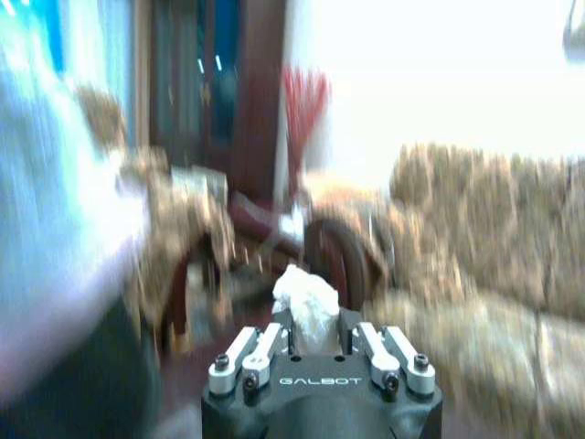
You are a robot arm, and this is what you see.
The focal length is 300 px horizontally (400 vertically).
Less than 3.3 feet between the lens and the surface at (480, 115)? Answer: no
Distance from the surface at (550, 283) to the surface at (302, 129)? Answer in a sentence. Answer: I'd say 5 feet.
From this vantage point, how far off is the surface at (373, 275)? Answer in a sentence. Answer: It's roughly 4 feet from the lens.
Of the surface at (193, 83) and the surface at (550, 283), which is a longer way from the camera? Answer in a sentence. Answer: The surface at (193, 83) is the farther one.
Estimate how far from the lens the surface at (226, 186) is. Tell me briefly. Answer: Depth: 7 feet.
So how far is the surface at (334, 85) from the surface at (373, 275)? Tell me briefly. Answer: roughly 5 feet
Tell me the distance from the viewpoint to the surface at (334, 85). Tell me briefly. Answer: 7 feet or so.
